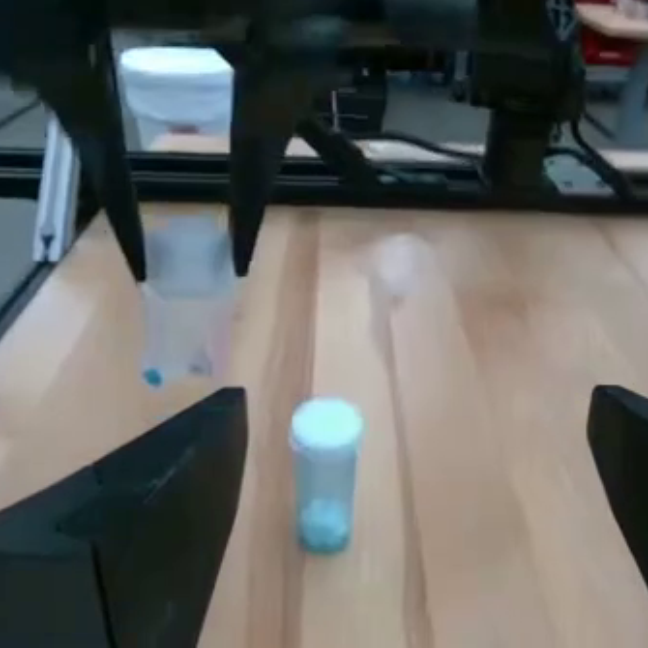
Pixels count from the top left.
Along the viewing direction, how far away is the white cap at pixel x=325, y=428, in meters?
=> Roughly 0.225 meters.
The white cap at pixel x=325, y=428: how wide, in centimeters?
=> Roughly 2.5 centimeters.
